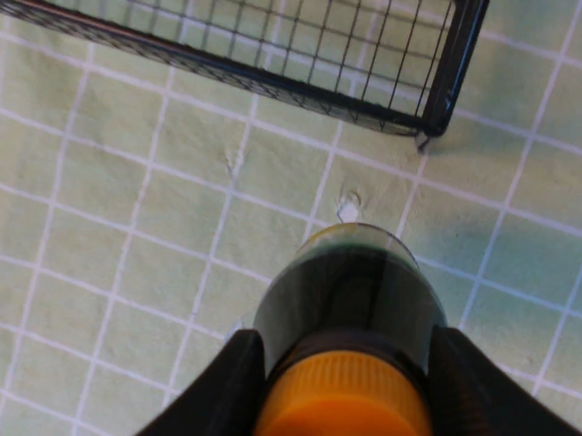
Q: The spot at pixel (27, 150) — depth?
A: ~32.1cm.
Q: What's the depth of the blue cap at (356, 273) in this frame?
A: Not found.
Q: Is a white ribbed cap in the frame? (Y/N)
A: N.
